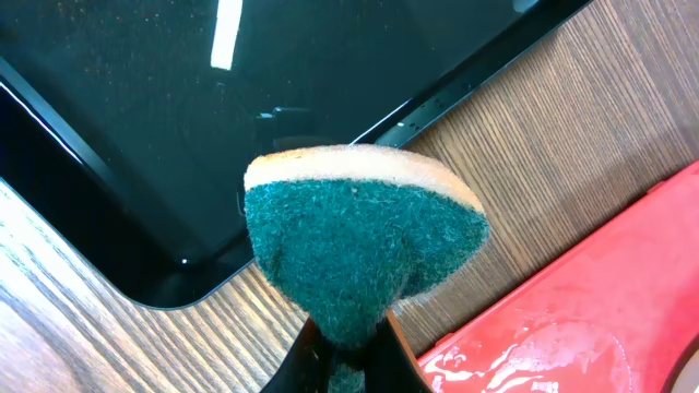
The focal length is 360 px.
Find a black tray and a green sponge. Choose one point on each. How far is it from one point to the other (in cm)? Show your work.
Black tray: pixel (98, 98), depth ≈ 16.8 cm
Green sponge: pixel (360, 240), depth ≈ 7.0 cm
Offset across the image ≈ 13.4 cm
Depth offset = 16.8 - 7.0 = 9.8 cm
Distance = √(offset across the image² + depth offset²) = √(13.4² + 9.8²) = 16.6 cm
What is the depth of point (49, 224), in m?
0.133
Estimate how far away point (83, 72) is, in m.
0.165
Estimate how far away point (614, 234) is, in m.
0.231
